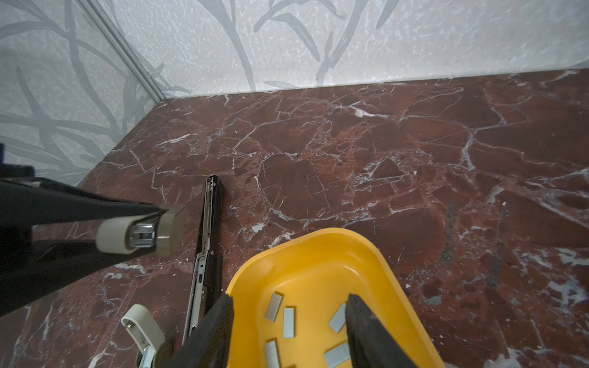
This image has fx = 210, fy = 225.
Q1. Image-space vertical direction needed to move the yellow tray at 330,263 onto the grey staple strip at 338,320: up or down?
A1. down

Q2. Which way must the grey staple strip at 338,320 move, left or right in the image, to line up with the gripper?
A2. left

Q3. Looking at this image, would you say the yellow tray at 330,263 sits to the right of the gripper?
A3. Yes.

